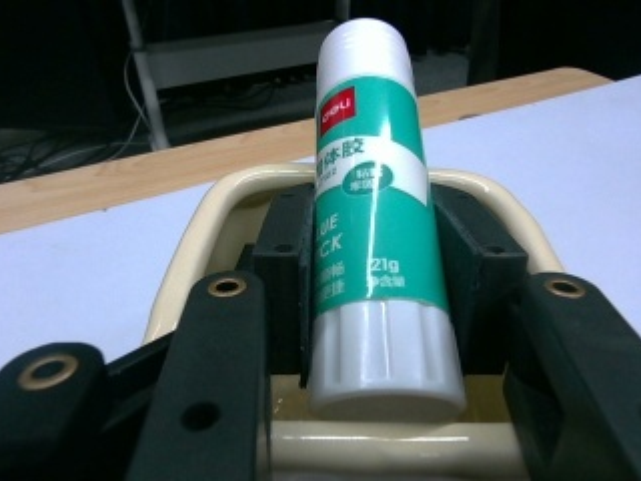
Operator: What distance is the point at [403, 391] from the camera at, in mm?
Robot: ~69 millimeters.
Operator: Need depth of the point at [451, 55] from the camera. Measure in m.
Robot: ~2.64 meters.
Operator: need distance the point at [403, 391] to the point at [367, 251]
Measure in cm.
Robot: ~3 centimeters.
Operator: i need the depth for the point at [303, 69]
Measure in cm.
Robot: ~223 centimeters.
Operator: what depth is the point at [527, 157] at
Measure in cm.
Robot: ~34 centimeters.
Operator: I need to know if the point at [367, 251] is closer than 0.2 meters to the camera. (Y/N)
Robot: Y.
